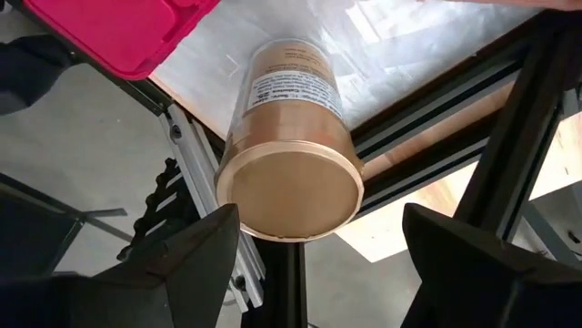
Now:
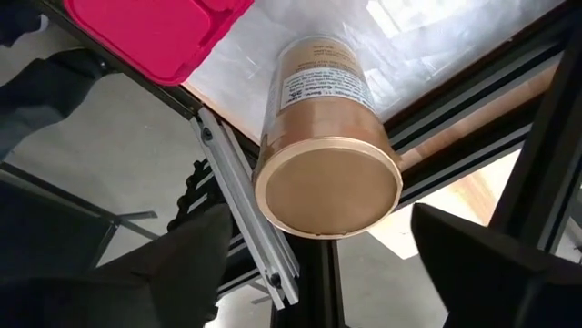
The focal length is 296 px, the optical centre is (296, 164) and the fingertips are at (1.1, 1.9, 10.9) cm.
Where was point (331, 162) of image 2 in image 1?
[295, 166]
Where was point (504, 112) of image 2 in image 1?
[469, 123]
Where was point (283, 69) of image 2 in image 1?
[253, 70]
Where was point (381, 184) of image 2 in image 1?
[343, 189]
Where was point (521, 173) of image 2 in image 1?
[478, 182]
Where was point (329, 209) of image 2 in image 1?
[293, 212]
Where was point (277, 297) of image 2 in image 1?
[241, 300]
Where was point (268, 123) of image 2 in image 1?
[235, 123]
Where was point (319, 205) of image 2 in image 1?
[283, 208]
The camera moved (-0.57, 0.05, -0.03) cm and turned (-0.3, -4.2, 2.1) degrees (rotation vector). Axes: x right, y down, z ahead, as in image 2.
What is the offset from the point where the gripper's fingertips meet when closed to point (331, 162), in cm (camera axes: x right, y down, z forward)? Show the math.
Same point in image 1: (295, 166)
Lens distortion: small
Without the rotation = (295, 166) rotated by (0.3, 4.2, -2.1) degrees = (317, 164)
Disparity in x = 317 - 331 = -14 px
Pixels from centre = 317 - 296 = 21 px
Depth = (focal length * move right - pixels from centre * move ahead) / disparity = (296 * (-0.57) - 21 * (-0.03)) / (-14) = (-168.72 - (-0.63)) / (-14) = -168.09 / (-14) = 12.0 cm
Right of the camera = (x - centre x) * depth / focal length = (331 - 296) * 12.0 / 296 = 1.4 cm
Down from the camera = (y - centre y) * depth / focal length = (162 - 164) * 12.0 / 296 = -0.1 cm
Offset = (right, down, depth) - fingertips = (1.4, -0.1, 12.0) - (1.1, 1.9, 10.9) = (0.3, -2.0, 1.1) cm
Is that point where the fingertips would close? no
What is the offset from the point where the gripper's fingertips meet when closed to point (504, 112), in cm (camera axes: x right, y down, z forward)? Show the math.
Same point in image 1: (469, 123)
Lens distortion: small
Without the rotation = (469, 123) rotated by (0.3, 4.2, -2.1) degrees = (498, 112)
Disparity in x = 498 - 504 = -6 px, too small to triangulate
Depth ~ 21.4 cm
Right of the camera ~ 15.2 cm
Down from the camera ~ -3.8 cm
Offset = (right, down, depth) - fingertips = (15.2, -3.8, 21.4) - (1.1, 1.9, 10.9) = (14.1, -5.7, 10.5) cm
Is that point where the fingertips would close? no
